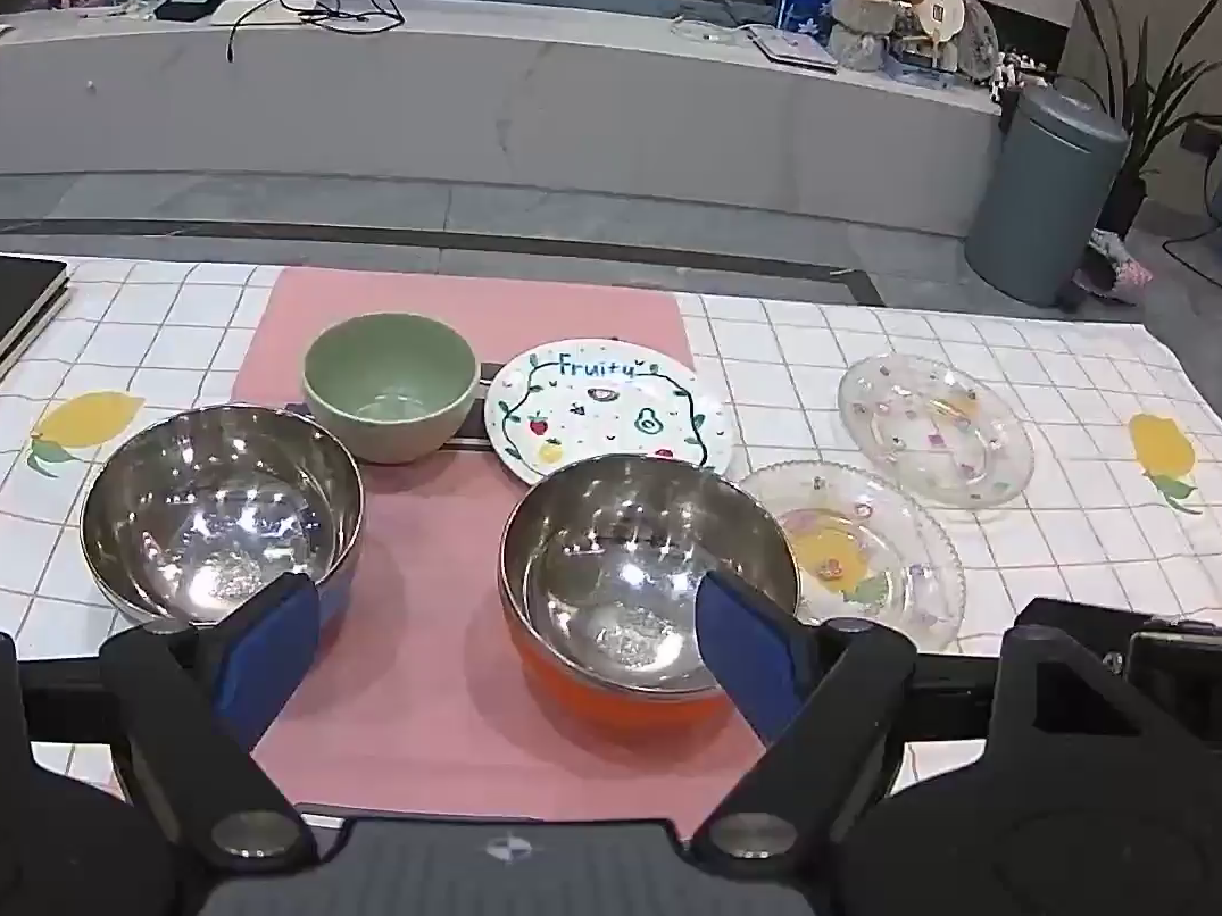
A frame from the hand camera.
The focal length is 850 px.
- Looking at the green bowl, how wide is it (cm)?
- ~9.4 cm.
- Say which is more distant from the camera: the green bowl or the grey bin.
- The grey bin.
